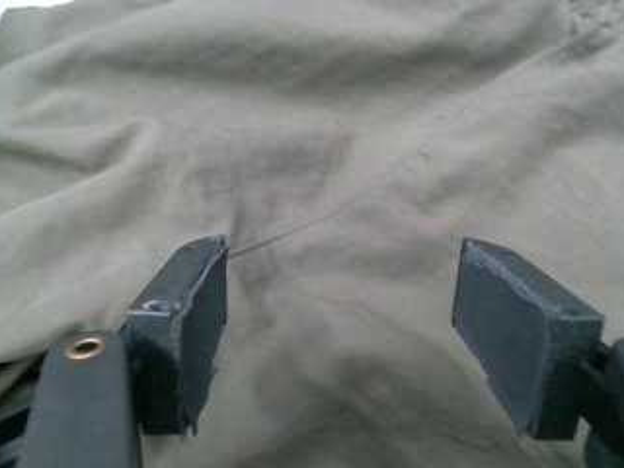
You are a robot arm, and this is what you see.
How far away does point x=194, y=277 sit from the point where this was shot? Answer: about 7.8 centimeters
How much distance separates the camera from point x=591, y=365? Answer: about 6.7 centimeters
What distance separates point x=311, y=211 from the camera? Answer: about 16.9 centimeters
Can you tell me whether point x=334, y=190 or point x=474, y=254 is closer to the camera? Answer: point x=474, y=254
